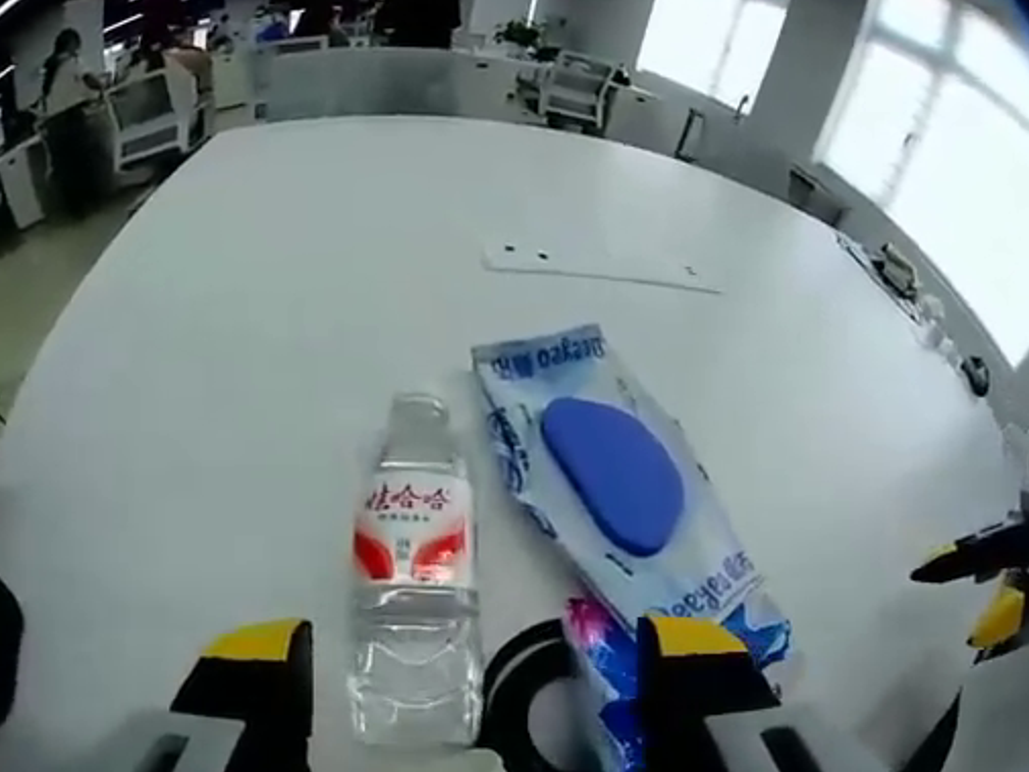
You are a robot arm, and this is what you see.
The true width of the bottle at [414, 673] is 5cm.
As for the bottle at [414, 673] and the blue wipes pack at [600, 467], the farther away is the blue wipes pack.
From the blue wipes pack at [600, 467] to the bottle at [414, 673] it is 15cm.
